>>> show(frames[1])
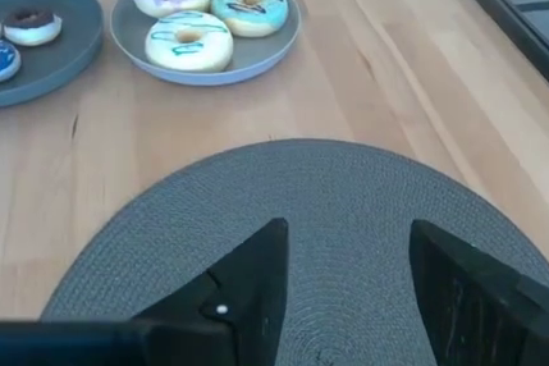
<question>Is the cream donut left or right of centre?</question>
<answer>left</answer>
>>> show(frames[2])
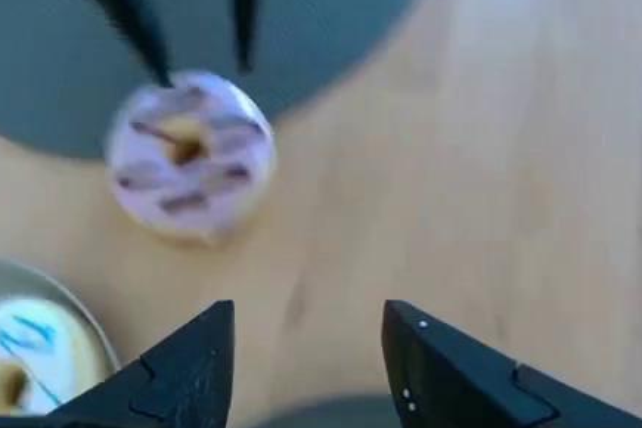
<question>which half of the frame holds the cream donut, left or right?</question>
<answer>left</answer>
